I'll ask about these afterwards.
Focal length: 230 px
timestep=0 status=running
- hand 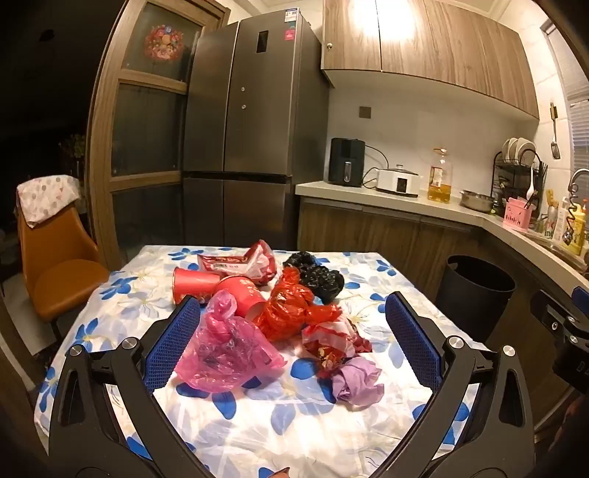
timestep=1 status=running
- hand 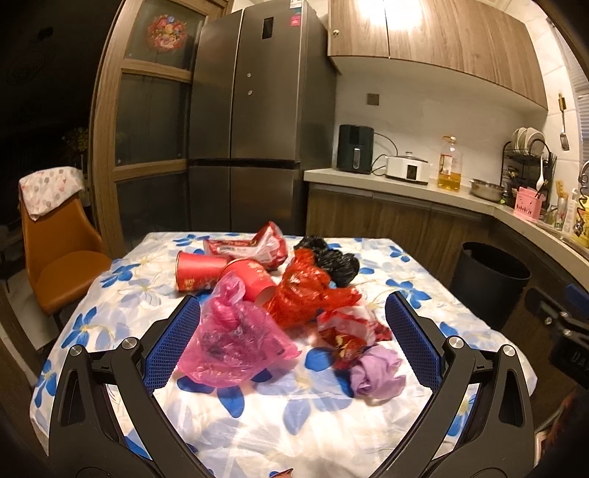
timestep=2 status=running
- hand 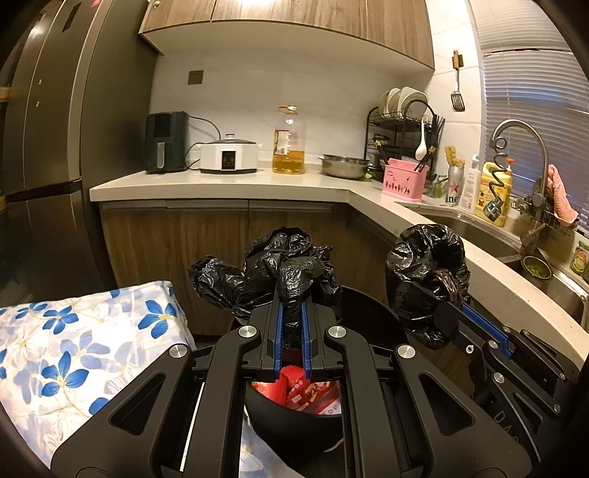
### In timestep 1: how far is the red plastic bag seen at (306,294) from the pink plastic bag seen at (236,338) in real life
0.099 m

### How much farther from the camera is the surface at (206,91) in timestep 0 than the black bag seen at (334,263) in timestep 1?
0.646 m

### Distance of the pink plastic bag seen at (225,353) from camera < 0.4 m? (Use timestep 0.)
Yes

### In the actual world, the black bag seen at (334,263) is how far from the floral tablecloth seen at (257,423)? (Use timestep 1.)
0.275 m

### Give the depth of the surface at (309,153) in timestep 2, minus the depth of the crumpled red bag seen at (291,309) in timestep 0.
0.942 m

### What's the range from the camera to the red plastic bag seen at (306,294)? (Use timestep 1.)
0.261 m

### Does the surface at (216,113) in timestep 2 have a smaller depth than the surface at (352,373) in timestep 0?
No

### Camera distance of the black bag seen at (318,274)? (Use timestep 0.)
0.417 m

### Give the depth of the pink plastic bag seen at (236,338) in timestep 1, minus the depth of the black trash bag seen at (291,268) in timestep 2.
0.089 m

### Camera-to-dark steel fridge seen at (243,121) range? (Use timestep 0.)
0.990 m

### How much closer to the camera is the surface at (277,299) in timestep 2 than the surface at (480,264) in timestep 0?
0.387 m

